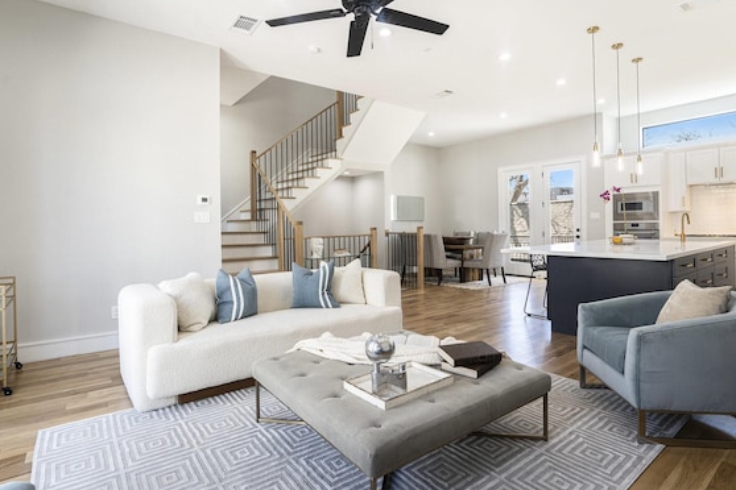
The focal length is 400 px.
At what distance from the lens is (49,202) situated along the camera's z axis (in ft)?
11.0

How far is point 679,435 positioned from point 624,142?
22.1 feet

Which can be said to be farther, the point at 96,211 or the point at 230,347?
the point at 96,211

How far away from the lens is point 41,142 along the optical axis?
10.9 ft

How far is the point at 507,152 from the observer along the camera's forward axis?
28.4ft

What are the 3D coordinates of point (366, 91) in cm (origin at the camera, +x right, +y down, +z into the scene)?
(-3, -224, 580)

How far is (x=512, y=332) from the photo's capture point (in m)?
4.21

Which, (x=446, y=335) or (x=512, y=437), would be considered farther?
(x=446, y=335)

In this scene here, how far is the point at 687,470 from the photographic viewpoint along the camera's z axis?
188cm

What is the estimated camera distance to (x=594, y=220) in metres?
7.38

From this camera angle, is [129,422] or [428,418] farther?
[129,422]

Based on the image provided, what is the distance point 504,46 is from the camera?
430 cm

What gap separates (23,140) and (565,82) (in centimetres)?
615

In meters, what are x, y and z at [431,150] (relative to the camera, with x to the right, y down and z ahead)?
(1.56, -2.33, 9.91)

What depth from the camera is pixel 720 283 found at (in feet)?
14.8

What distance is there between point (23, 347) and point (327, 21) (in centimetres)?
387

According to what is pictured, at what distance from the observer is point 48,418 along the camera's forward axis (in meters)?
2.37

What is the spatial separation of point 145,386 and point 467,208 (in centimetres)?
814

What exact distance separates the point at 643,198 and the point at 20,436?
800 cm

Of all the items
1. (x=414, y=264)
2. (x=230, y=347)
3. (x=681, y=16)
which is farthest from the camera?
(x=414, y=264)

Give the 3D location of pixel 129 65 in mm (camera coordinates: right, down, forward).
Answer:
(-2246, -1698, 3673)

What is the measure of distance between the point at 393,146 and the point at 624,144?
4187 mm

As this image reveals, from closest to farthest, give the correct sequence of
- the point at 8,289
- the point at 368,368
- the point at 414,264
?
the point at 368,368, the point at 8,289, the point at 414,264
